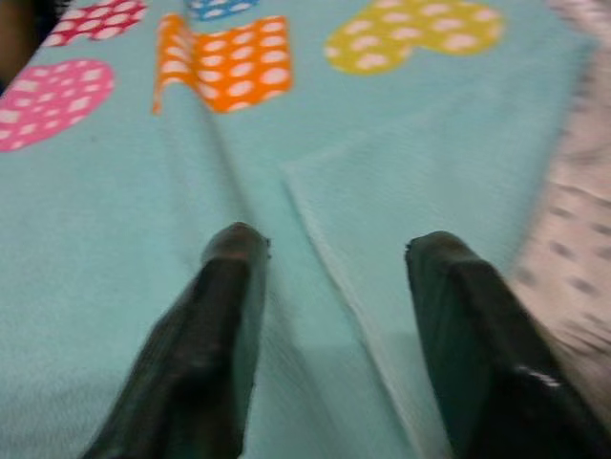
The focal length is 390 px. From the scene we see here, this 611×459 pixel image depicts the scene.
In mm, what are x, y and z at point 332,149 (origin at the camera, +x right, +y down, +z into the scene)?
(15, -42, 214)

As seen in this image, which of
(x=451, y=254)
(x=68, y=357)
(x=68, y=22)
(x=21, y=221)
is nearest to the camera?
(x=451, y=254)

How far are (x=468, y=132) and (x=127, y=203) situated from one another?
0.630 ft

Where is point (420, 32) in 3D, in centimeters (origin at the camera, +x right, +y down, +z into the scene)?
(8.3, -13.8, 27.7)

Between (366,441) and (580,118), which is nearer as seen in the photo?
(366,441)

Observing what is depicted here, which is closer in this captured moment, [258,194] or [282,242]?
[282,242]

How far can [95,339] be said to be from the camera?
170mm

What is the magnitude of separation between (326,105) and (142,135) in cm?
12.7

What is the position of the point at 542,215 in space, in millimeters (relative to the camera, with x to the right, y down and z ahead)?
(104, -4, 169)

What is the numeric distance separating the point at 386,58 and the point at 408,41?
25mm

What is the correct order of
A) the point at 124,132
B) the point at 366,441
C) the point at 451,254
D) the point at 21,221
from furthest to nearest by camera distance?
the point at 124,132 > the point at 21,221 > the point at 366,441 > the point at 451,254

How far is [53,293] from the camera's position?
0.628 ft

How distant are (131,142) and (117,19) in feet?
0.809

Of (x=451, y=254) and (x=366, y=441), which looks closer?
(x=451, y=254)

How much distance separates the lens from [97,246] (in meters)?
0.205

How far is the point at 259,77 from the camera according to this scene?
282 mm

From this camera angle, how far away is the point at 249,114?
0.254 meters

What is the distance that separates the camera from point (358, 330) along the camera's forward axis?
0.149m

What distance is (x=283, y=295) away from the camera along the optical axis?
0.163 metres

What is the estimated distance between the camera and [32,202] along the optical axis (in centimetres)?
24.2

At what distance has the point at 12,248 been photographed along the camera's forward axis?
21.8cm

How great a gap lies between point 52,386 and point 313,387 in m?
0.113

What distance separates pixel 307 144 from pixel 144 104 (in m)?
0.147
